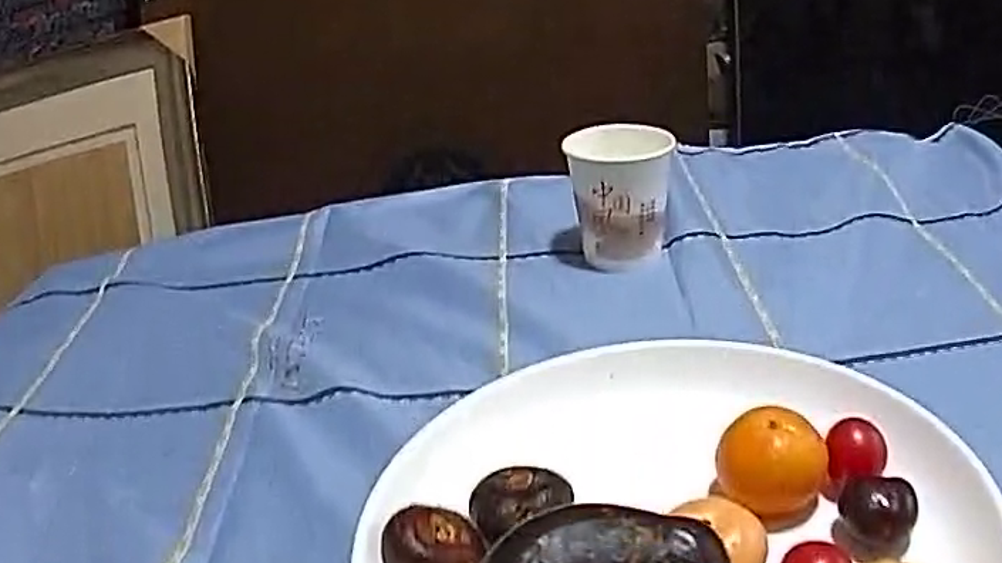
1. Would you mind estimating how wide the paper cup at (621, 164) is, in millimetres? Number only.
58
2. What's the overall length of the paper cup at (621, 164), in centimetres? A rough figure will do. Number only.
10
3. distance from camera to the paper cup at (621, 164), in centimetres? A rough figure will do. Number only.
53
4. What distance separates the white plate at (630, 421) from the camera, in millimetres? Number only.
416
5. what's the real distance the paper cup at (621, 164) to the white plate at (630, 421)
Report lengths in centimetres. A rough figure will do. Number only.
19
